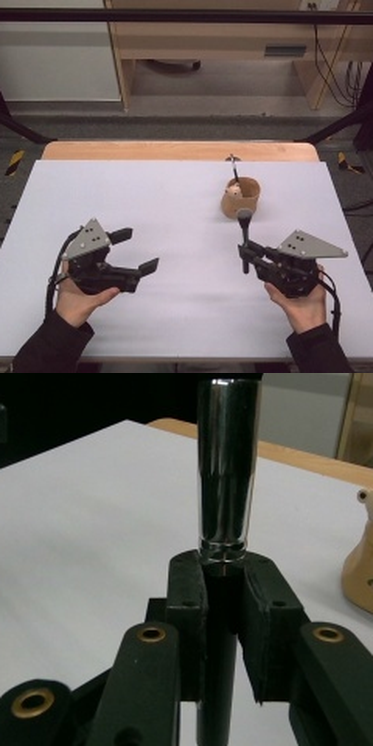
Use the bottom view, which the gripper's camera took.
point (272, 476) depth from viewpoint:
45.0 cm
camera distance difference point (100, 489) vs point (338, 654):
39.3 cm
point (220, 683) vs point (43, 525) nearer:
Point (220, 683)
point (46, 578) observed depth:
33.0 cm
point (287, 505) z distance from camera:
39.5 cm
